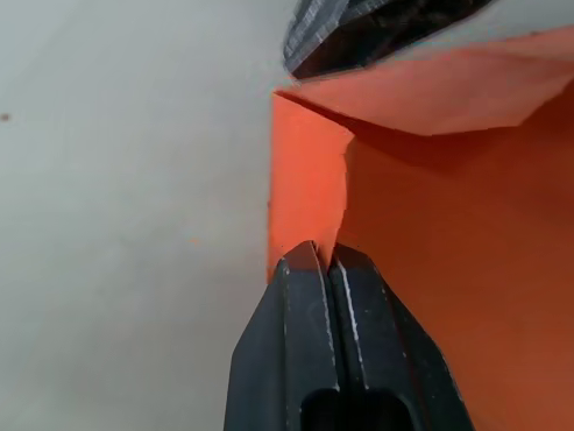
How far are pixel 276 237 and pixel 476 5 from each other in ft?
0.236

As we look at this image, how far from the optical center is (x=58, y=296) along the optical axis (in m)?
0.146

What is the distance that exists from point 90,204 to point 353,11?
0.381 ft

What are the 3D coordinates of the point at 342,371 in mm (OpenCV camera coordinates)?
(8, 21, 61)

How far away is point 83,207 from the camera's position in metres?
0.163

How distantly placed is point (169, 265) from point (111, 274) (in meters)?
0.020

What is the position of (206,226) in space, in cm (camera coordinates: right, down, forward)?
(-2.6, 0.4, 14.6)

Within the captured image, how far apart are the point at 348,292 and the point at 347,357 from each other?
0.011 metres

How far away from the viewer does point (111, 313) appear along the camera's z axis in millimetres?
138

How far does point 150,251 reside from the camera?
14.7 centimetres

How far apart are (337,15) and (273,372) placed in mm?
71

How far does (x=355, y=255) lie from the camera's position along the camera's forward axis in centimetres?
8.3

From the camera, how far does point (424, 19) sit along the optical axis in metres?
0.098

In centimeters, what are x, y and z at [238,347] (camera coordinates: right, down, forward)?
(-0.7, 2.0, 6.8)

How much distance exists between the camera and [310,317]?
6.6 cm

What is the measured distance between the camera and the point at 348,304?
0.070 metres

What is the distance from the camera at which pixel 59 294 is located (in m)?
0.146

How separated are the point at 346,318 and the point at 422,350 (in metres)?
0.012
